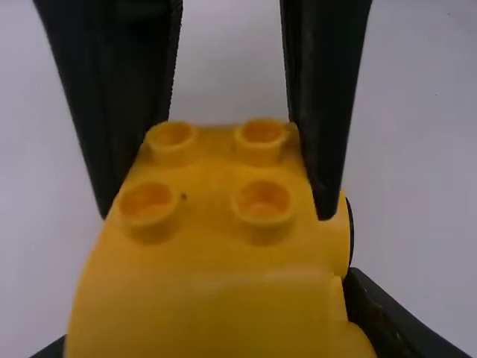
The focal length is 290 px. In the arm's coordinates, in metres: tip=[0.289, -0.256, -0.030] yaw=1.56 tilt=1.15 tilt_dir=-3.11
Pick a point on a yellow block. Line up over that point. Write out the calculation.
Yellow block: at (214, 261)
Going straight down, the gripper lands at: (246, 287)
Offset right in the image: about 0.001 m
Offset up in the image: about -0.017 m, ignoring height (the point only appears above the landing spot because of the viewpoint)
Image right, in the arm's axes = (cos(yaw), sin(yaw)) = (cos(1.56), sin(1.56)) = (0.011, 1.000)
Image up, in the arm's axes = (-sin(yaw), cos(yaw)) = (-1.000, 0.011)
Move = offset right * image right + offset up * image up = 0.001 * (0.011, 1.000) + (-0.017) * (-1.000, 0.011) = (0.017, 0.001) m
Goal = tip + move = (0.289, -0.256) + (0.017, 0.001) = (0.306, -0.255) m
Length of the move = sqrt(0.017^2 + 0.001^2) = 0.017 m
Lined up before moving (within 0.02 m)? 0.017 < 0.02, so yes
